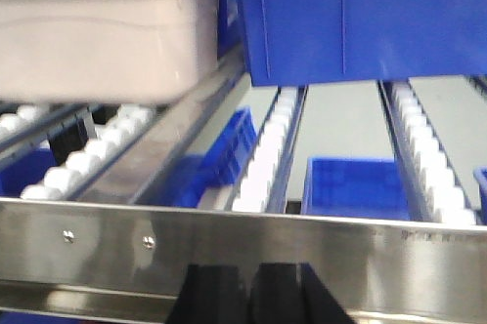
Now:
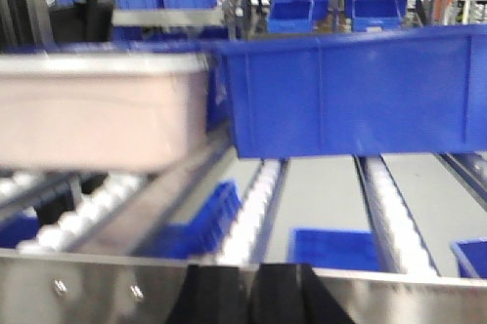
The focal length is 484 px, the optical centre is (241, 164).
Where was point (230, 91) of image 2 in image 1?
[242, 8]
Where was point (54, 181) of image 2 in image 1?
[60, 114]
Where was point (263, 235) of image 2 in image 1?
[281, 172]
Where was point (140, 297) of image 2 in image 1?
[152, 244]
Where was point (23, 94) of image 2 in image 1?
[18, 19]
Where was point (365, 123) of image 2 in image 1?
[392, 43]
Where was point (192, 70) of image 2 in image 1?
out of view
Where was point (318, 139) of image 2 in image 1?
[339, 62]
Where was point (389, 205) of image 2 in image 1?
[419, 137]
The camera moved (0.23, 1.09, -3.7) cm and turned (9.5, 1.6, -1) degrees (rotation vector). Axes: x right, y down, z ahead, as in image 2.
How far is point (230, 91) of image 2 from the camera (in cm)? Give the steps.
Same point in image 1: (242, 8)
Lens distortion: small
With the camera's turn undone = (242, 8) rotated by (-9.5, -1.6, 1) degrees = (231, 93)
Parallax in y = 93 − 91 = 2 px, too small to triangulate
Depth by eye ≈ 66.1 cm
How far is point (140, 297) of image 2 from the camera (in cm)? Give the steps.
Same point in image 1: (152, 244)
Lens distortion: small
With the camera's turn undone = (152, 244) rotated by (-9.5, -1.6, 1) degrees = (132, 329)
Parallax in y = 329 − 297 = 32 px
Pixels from centre = 329 − 164 = 165 px
Depth = (focal length × move down − pixels from centre × move ahead) / parallax = (484 × 1.09 − 165 × (-3.7)) / 32 = (527.56 − (-610.5)) / 32 = 1138.06 / 32 = 35.6 cm
